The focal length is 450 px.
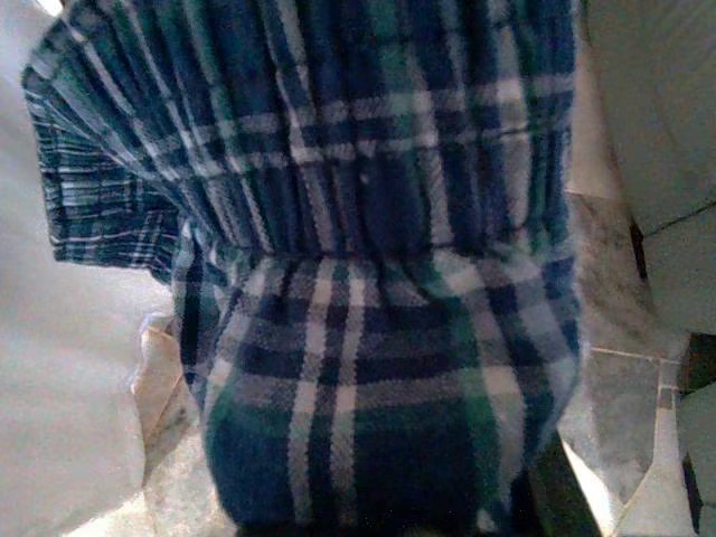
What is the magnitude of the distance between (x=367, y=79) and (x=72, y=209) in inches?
4.31

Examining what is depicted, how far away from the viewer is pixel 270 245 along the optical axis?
73 mm

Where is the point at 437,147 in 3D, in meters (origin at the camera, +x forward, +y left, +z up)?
(0.066, -0.012, 0.017)

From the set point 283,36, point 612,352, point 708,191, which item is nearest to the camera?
point 283,36

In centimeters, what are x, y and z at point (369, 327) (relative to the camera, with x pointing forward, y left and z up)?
(6.7, -0.2, -0.9)

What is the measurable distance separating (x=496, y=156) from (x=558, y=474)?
1.95 inches

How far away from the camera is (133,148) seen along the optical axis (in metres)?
0.080

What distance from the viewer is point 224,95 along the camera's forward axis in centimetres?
6.8

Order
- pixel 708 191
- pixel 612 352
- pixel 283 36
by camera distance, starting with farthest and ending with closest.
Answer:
pixel 612 352, pixel 708 191, pixel 283 36

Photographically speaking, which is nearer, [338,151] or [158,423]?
[338,151]

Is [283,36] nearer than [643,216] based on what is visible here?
Yes

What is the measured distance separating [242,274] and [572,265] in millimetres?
54

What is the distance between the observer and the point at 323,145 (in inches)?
2.63

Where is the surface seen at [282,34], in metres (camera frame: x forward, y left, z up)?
(0.063, 0.011, 0.032)

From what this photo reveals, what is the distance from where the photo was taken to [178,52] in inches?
2.66

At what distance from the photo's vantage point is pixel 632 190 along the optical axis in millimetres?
755

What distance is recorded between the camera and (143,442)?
0.719m

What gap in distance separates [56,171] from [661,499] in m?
0.925

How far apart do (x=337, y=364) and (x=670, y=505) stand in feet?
2.925

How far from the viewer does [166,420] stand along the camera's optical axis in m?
0.732

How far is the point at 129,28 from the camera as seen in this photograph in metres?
0.069

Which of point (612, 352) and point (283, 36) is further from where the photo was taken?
point (612, 352)

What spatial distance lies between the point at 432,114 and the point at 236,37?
0.030 metres
